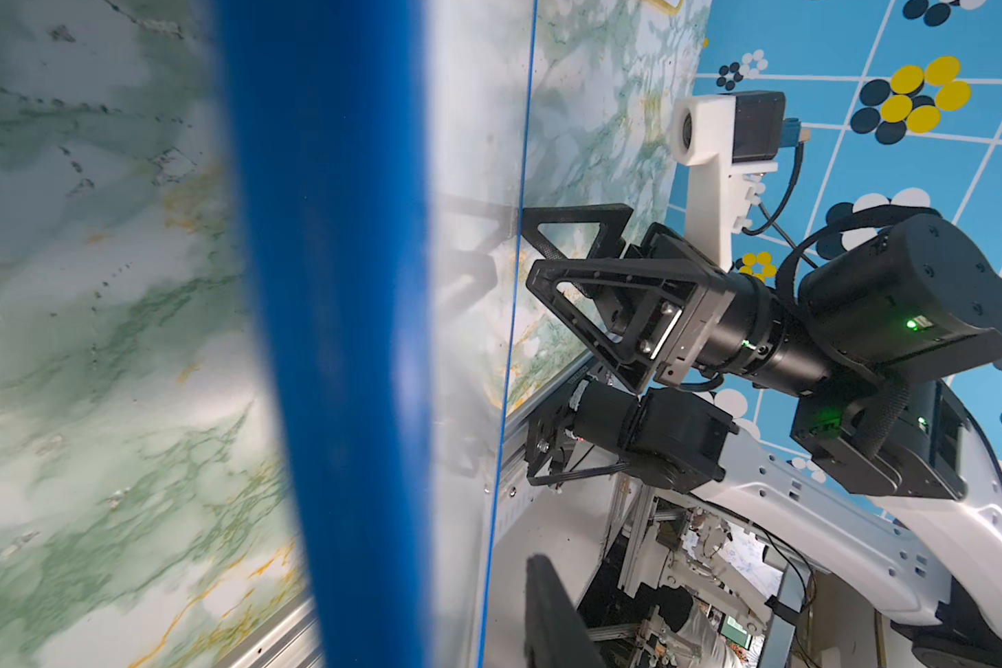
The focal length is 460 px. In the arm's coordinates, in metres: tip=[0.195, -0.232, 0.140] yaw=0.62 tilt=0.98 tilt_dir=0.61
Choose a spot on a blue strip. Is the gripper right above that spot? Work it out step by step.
Blue strip: at (526, 102)
Spot straight below the gripper: (166, 379)
Offset right in the image ≈ 0.234 m
Offset up in the image ≈ 0.069 m
Image right, in the arm's axes = (cos(yaw), sin(yaw)) = (cos(0.62), sin(0.62)) = (0.814, 0.581)
Image up, in the arm's axes = (-sin(yaw), cos(yaw)) = (-0.581, 0.814)
Move = offset right · image right + offset up · image up = 0.234 · (0.814, 0.581) + 0.069 · (-0.581, 0.814) = (0.150, 0.192) m
New position = tip + move = (0.195, -0.232) + (0.150, 0.192) = (0.345, -0.040) m
Length of the move = √(0.150² + 0.192²) = 0.244 m
Lined up (within 0.02 m)? 0.244 ≥ 0.02, so no
